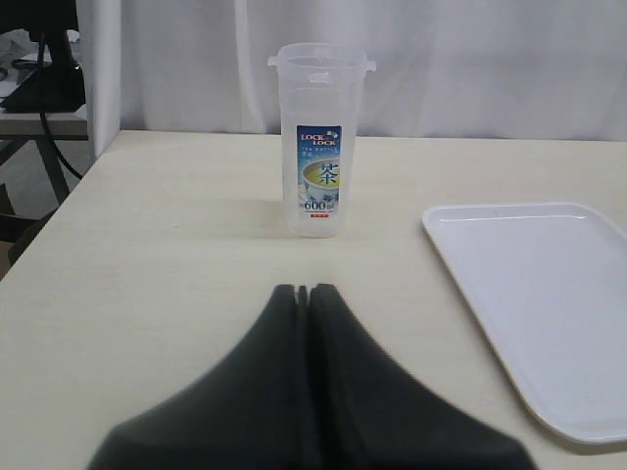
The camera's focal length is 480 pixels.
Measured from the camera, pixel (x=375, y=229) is 48.7 centimetres away.
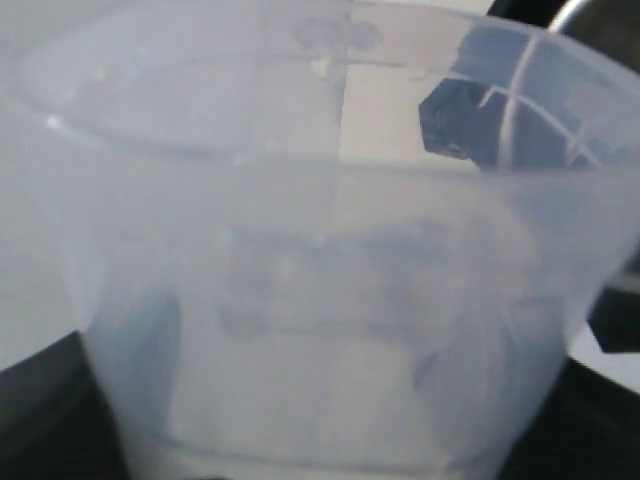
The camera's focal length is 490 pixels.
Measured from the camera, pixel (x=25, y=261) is 39.4 centimetres away.
